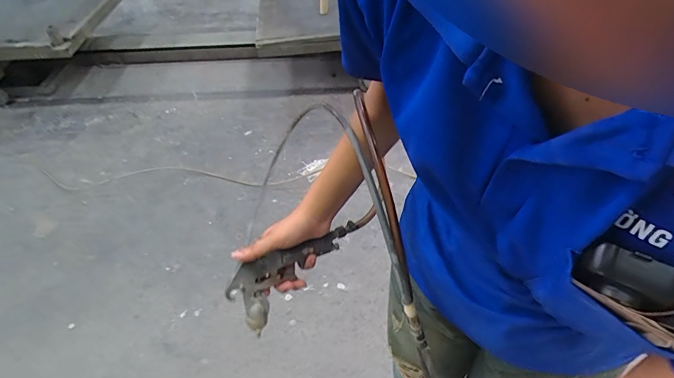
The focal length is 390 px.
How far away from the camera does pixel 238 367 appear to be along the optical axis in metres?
1.234

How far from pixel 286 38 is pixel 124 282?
1592 mm

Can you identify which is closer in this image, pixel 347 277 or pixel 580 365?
pixel 580 365

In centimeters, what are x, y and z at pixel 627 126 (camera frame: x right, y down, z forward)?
(14.0, -3.0, 18.9)

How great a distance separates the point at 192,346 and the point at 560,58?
1349 millimetres

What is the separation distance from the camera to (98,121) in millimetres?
1833

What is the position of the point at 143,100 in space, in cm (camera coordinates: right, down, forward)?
(-109.5, -50.5, 222.8)

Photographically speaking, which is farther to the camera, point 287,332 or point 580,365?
point 287,332

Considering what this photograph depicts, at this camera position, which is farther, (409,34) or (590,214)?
(409,34)

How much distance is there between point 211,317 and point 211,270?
0.196m

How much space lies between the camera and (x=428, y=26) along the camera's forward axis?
26.1 centimetres

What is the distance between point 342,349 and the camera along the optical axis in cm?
128.2

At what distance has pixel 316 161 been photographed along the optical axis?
2.004 m

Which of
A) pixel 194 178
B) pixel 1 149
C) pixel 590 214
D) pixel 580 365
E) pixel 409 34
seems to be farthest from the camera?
pixel 194 178

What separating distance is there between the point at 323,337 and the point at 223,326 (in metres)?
0.344

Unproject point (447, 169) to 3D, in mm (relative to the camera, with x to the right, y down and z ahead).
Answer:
(83, -15, 297)

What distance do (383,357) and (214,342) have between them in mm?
551

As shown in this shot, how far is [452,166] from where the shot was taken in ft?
0.955

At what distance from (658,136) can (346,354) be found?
4.045 feet

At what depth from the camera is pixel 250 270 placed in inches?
20.60

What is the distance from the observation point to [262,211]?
168.8cm

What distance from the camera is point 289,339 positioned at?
129.4 cm

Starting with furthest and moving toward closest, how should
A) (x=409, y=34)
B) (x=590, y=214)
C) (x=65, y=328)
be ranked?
(x=65, y=328) → (x=409, y=34) → (x=590, y=214)
